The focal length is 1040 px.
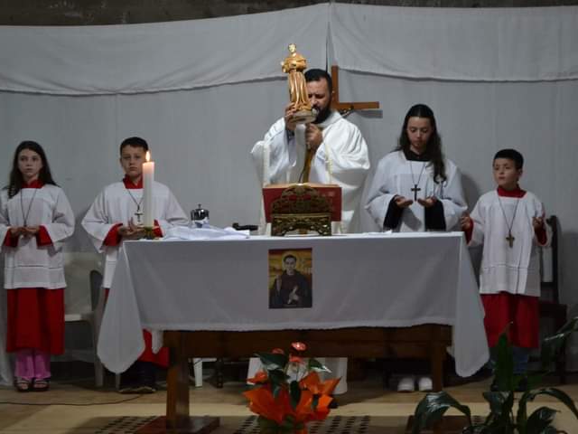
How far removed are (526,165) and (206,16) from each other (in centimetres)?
307

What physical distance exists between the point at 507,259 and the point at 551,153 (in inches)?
43.5

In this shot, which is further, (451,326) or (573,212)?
(573,212)

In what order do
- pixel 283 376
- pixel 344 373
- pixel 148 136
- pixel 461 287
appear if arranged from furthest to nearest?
pixel 148 136
pixel 344 373
pixel 461 287
pixel 283 376

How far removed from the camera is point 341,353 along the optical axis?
5.53 metres

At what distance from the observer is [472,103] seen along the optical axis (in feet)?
27.9

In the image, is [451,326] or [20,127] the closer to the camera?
[451,326]

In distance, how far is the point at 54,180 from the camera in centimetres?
896

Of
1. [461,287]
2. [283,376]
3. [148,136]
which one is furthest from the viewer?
[148,136]

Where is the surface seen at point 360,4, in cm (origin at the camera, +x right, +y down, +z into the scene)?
(58, -172, 842)

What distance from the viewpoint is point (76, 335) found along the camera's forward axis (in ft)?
29.4

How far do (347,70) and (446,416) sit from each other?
342 cm

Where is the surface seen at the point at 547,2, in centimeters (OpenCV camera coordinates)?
(223, -185, 897)

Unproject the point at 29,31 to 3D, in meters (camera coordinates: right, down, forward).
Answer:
(-2.24, -1.60, 8.93)

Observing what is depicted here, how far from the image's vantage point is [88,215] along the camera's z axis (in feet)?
27.1

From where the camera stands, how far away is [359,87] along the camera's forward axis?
8.46 m

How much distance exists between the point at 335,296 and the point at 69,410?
2.45m

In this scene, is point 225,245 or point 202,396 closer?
point 225,245

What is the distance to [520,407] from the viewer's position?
13.1 ft

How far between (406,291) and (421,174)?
251 centimetres

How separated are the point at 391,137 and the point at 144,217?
3627 millimetres

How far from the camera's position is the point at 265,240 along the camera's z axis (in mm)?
5350

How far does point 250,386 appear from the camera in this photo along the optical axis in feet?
25.0
